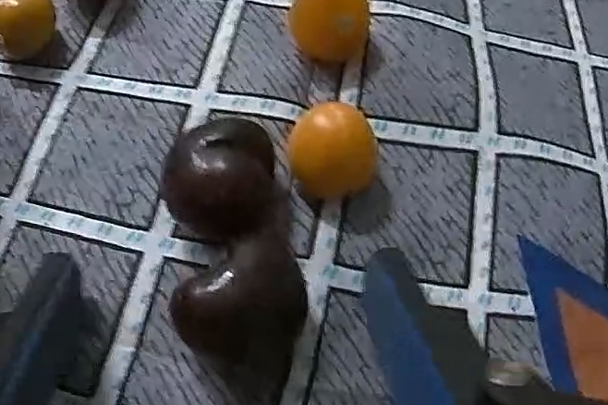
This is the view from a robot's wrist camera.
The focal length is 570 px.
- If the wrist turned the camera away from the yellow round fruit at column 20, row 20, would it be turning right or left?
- right
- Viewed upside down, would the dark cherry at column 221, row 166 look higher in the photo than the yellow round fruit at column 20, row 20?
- yes
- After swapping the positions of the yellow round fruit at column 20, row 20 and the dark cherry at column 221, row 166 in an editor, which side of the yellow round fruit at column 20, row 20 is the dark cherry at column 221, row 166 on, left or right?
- left
